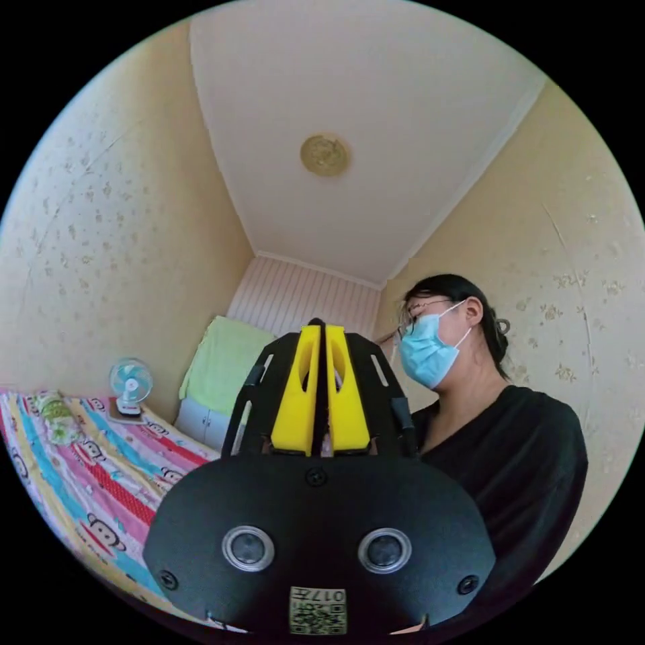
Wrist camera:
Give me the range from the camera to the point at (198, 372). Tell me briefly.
The distance between the lens and the point at (198, 372) is 72.9 in.

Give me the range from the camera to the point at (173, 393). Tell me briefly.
The distance between the lens and the point at (173, 393) is 65.1 in.

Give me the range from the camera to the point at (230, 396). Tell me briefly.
The distance between the lens and the point at (230, 396) is 72.9 in.

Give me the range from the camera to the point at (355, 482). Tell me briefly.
The distance between the lens and the point at (355, 482) is 1.8 in.

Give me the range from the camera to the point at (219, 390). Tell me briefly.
The distance between the lens and the point at (219, 390) is 72.7 in.

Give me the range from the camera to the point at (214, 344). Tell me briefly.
The distance between the lens and the point at (214, 344) is 77.3 in.

